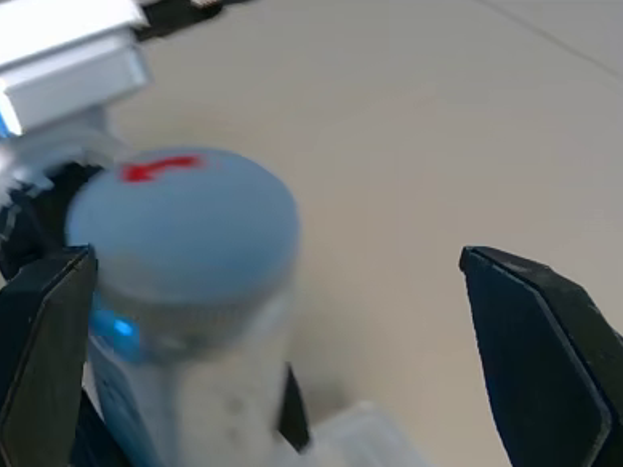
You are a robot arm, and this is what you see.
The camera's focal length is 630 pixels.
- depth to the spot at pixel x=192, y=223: 5.6 in
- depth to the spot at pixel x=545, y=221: 17.4 in
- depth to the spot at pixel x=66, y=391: 3.7 in
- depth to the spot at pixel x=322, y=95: 20.9 in
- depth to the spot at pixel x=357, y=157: 18.6 in
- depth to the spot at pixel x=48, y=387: 3.4 in
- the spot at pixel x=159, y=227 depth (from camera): 5.5 in
